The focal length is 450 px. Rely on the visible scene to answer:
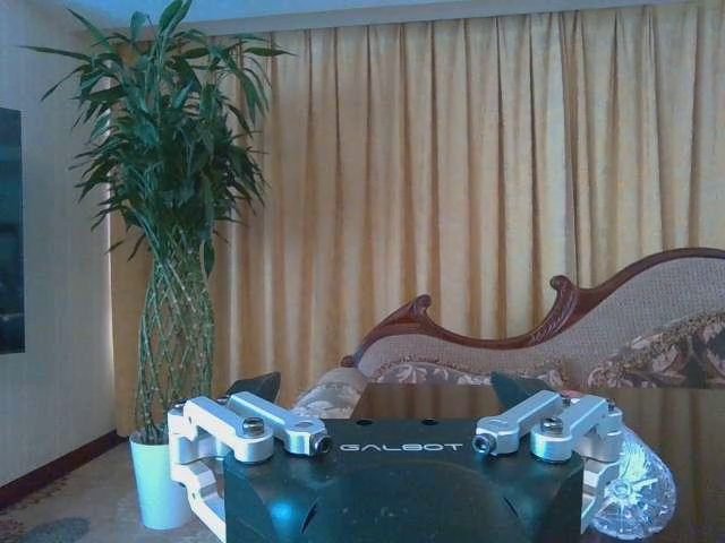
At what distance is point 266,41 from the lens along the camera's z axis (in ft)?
7.299

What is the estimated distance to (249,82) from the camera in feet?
6.618

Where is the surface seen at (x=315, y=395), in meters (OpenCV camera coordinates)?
(-0.159, 0.382, 1.435)

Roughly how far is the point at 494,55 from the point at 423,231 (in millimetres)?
998

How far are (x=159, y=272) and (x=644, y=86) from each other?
98.44 inches

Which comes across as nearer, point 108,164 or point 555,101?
point 108,164

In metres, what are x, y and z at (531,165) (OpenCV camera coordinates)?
(0.857, -0.572, 2.282)

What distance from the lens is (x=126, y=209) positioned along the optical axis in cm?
183.8

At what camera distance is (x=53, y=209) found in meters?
2.169

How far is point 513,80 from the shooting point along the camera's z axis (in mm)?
2312

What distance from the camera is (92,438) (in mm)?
2399

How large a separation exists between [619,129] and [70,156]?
283.5 cm

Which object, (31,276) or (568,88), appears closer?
(31,276)

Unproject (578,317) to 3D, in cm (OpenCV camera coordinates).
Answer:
(85.7, 16.3, 178.5)

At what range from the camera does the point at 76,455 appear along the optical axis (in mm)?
2271

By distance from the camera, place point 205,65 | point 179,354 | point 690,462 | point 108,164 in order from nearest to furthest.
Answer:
point 690,462 < point 108,164 < point 179,354 < point 205,65

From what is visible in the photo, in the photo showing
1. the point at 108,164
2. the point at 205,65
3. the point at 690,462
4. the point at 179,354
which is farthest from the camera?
the point at 205,65

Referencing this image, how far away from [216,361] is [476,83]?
6.744ft

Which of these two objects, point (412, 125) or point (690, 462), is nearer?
point (690, 462)

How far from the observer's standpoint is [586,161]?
2287 millimetres

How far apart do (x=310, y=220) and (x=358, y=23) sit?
3.547 feet

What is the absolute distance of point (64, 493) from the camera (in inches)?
78.95

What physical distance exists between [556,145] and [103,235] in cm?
250.8
